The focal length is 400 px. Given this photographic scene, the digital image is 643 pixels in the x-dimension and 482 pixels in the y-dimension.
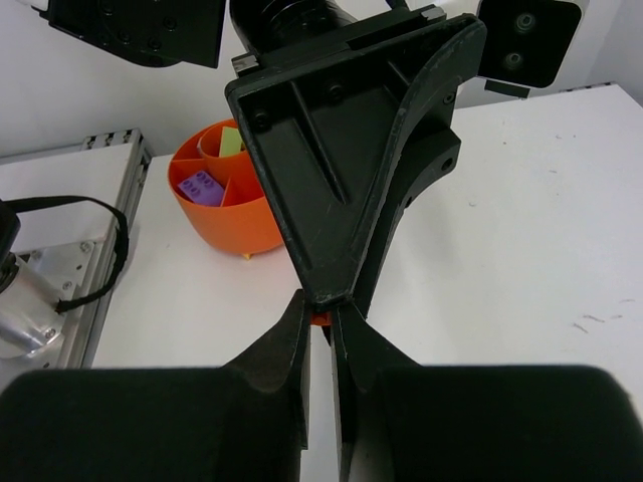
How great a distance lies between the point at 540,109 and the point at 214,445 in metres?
0.639

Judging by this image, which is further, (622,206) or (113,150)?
(113,150)

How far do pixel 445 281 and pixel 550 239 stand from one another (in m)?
0.126

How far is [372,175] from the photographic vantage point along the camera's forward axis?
0.136 metres

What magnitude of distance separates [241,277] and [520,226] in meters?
0.311

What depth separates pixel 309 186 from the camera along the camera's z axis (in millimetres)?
135

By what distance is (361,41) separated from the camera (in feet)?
0.503

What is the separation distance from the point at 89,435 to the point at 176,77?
2.177 ft

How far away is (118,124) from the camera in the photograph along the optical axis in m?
0.643

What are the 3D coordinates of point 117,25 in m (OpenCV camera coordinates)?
(-0.100, -0.105, 0.185)

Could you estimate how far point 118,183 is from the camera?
0.548m

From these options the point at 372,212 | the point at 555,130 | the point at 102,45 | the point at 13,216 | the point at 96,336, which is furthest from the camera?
the point at 555,130

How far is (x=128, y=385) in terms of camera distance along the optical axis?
0.033 meters

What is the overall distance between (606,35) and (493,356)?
0.598 meters

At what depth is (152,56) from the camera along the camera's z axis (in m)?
0.202

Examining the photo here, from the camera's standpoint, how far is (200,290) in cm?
42.9

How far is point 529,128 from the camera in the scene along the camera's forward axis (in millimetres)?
533

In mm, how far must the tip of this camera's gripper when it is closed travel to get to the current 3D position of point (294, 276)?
279

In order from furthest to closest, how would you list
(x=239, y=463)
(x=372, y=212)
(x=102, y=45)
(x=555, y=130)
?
(x=555, y=130) → (x=102, y=45) → (x=372, y=212) → (x=239, y=463)

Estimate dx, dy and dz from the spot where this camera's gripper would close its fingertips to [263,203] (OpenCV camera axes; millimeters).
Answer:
(-59, -62, 228)

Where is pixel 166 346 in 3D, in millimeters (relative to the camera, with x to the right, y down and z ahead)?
(-161, 100, 390)

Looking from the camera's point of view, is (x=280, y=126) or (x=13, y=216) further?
(x=13, y=216)

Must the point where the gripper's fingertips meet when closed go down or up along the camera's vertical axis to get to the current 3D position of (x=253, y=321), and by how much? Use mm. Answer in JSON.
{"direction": "down", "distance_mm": 55}

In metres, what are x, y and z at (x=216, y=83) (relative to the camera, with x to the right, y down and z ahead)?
(-0.174, -0.252, 0.610)

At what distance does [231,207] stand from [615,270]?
1.239 ft

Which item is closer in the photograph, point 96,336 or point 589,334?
point 589,334

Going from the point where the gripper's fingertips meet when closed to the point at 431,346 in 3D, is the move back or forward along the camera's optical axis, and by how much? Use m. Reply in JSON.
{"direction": "forward", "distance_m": 0.210}
